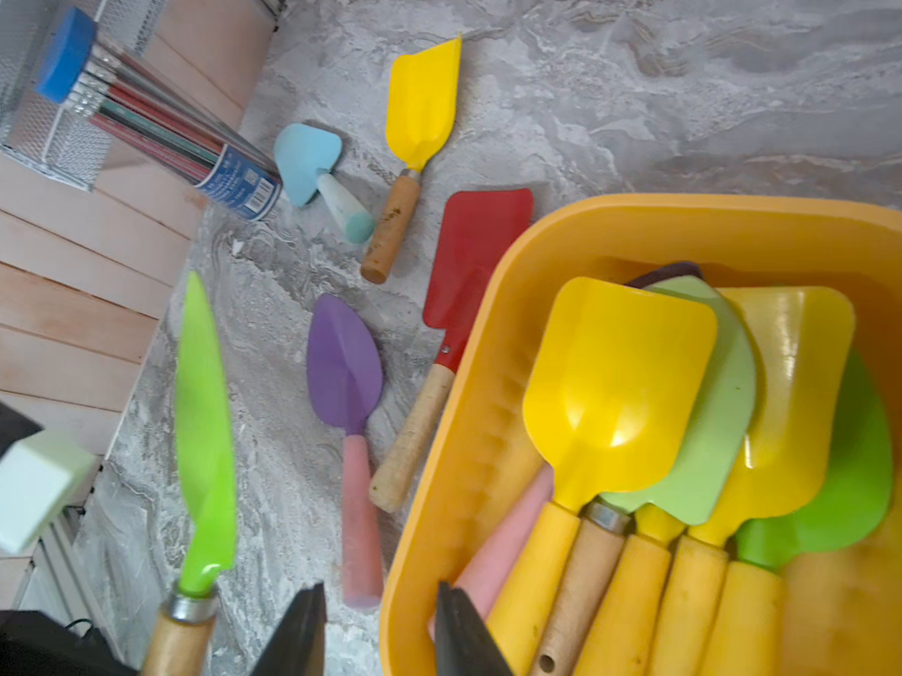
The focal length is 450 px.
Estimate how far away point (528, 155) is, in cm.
31.0
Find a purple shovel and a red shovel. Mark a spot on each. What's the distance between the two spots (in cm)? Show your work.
Purple shovel: at (345, 368), depth: about 35.3 cm
Red shovel: at (487, 217), depth: about 29.7 cm
Offset across the image: about 13.7 cm
Depth offset = 35.3 - 29.7 = 5.6 cm
Total distance = sqrt(offset across the image^2 + depth offset^2) = sqrt(13.7^2 + 5.6^2) = 14.8 cm
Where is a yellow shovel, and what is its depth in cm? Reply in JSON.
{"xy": [425, 75], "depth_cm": 36.0}
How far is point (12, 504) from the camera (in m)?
0.130
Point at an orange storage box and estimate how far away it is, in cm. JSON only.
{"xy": [876, 600], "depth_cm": 15.4}
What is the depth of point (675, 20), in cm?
27.1
